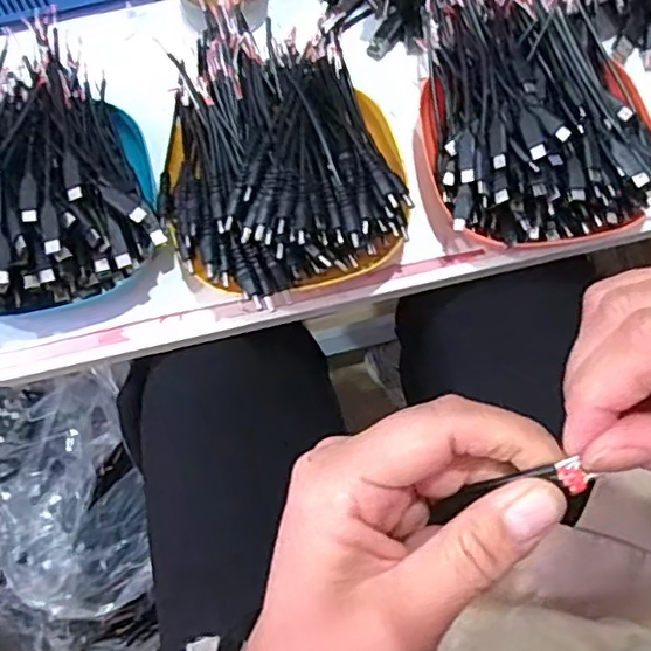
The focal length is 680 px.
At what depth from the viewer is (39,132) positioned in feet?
1.28

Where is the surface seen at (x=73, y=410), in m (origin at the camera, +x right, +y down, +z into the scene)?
(-0.224, 0.075, 0.614)

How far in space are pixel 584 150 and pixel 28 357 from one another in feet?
1.12

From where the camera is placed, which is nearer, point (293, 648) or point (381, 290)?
point (293, 648)

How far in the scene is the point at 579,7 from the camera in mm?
416

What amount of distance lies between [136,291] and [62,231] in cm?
6.5

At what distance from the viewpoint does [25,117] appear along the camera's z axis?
39.2 cm

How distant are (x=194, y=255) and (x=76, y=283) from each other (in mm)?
67

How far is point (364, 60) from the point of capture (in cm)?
46.9

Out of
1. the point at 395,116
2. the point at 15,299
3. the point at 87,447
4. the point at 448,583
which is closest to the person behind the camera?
the point at 448,583

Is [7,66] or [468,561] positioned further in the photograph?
[7,66]

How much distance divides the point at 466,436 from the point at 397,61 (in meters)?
0.34

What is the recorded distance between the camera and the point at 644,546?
40.2cm

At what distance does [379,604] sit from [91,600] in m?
0.44

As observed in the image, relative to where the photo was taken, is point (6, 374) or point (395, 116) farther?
point (395, 116)

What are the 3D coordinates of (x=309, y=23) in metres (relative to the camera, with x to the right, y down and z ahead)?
(-0.012, -0.214, 0.475)

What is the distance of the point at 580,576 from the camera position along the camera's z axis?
0.40m

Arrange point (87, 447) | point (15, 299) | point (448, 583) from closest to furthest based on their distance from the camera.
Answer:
point (448, 583), point (15, 299), point (87, 447)

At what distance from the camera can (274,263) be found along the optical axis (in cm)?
37.1

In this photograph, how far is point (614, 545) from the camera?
40.3 centimetres

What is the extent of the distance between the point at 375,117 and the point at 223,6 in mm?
114

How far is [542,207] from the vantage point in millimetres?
378

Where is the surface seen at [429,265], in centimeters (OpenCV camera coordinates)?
(6.4, -3.7, 41.8)
